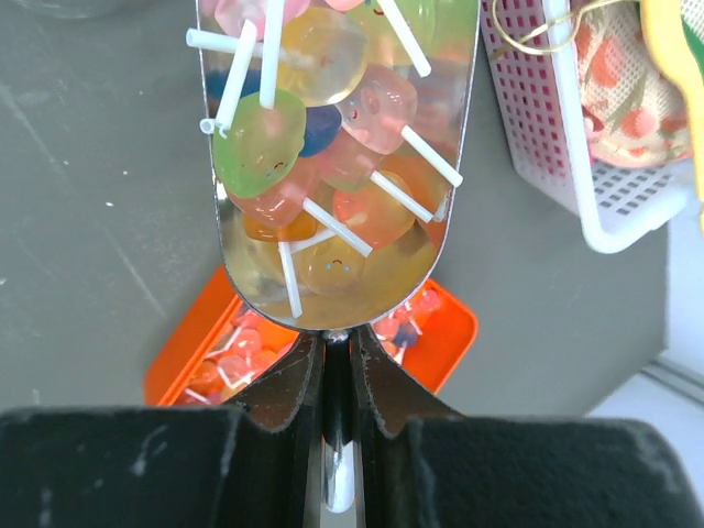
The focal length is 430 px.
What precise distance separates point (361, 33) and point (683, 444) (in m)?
0.675

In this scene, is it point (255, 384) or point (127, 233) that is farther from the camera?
point (127, 233)

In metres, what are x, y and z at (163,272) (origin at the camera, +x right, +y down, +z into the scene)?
(-0.122, 0.003, 0.279)

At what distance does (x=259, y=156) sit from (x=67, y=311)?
23.1 cm

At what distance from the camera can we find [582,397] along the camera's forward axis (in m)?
0.559

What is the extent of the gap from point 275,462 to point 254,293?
0.073 m

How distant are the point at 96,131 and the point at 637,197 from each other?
1.220 feet

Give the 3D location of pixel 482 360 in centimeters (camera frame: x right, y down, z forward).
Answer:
(13.5, 9.6, 44.4)

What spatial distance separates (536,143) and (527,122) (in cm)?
1.6

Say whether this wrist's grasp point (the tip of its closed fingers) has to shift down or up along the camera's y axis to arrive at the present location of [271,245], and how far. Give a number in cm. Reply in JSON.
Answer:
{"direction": "up", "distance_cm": 2.6}

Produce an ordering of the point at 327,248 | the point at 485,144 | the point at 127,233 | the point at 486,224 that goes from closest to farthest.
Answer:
the point at 327,248 < the point at 127,233 < the point at 485,144 < the point at 486,224

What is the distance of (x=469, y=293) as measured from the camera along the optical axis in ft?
1.329

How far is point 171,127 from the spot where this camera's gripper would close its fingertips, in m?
0.179

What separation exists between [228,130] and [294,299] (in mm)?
47

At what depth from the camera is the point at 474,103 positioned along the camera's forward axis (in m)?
0.338

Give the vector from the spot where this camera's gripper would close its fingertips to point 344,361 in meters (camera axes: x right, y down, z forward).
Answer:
(0.002, 0.002, -0.045)

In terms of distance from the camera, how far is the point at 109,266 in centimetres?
26.3

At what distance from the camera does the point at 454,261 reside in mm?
383

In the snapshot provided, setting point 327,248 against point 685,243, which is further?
point 685,243

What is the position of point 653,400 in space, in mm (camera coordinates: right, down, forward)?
(425, 187, 599)

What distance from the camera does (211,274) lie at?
0.293 meters

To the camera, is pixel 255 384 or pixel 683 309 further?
pixel 683 309

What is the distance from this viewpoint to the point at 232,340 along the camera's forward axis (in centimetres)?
30.9

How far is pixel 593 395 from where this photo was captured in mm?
568

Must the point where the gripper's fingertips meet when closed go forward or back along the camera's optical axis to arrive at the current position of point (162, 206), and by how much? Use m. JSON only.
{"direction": "forward", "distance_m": 0.116}

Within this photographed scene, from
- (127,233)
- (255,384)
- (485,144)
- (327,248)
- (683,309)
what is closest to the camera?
(255,384)

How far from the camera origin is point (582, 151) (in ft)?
0.844
